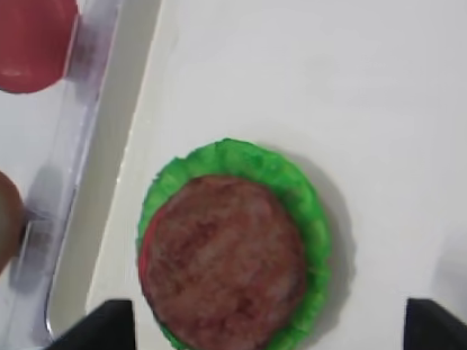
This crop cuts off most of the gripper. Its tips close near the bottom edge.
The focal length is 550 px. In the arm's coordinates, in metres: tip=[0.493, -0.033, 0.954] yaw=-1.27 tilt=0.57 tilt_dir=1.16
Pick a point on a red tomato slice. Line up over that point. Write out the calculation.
Red tomato slice: pixel (12, 16)
Going straight down, the gripper lands at: (413, 267)
Error right in the image ≈ -0.211 m
Error up in the image ≈ 0.136 m
Image right, in the arm's axes = (cos(yaw), sin(yaw)) = (cos(-1.27), sin(-1.27)) = (0.296, -0.955)
Image up, in the arm's axes = (-sin(yaw), cos(yaw)) = (0.955, 0.296)
Move = error right · image right + error up · image up = -0.211 · (0.296, -0.955) + 0.136 · (0.955, 0.296) = (0.067, 0.242) m
Goal = tip + move = (0.493, -0.033) + (0.067, 0.242) = (0.560, 0.209) m
Length of the move = √(0.067² + 0.242²) = 0.251 m
Lined up already (within 0.02 m)? 0.251 ≥ 0.02, so no
